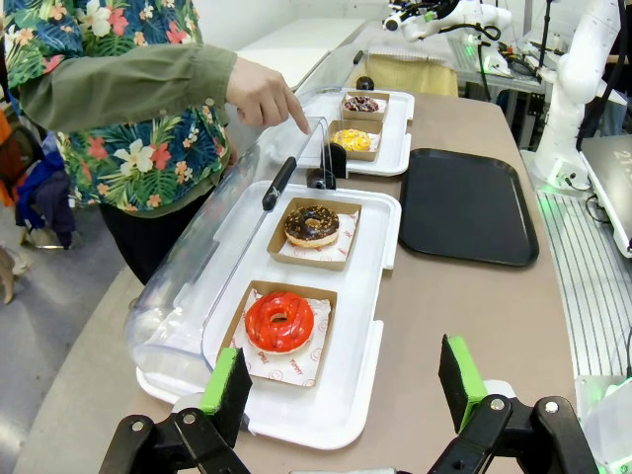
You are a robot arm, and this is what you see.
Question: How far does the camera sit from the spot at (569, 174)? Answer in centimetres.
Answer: 86.3cm, roughly.

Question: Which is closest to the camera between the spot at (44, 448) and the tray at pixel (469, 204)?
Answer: The tray at pixel (469, 204) is nearer the lens.

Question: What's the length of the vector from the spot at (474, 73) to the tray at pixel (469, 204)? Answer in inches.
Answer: I'd say 50.9in.

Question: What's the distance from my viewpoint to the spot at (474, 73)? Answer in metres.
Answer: It's 1.560m away.

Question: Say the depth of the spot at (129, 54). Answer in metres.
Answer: About 0.376m.

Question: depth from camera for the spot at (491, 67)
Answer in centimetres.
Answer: Maybe 159.8cm.

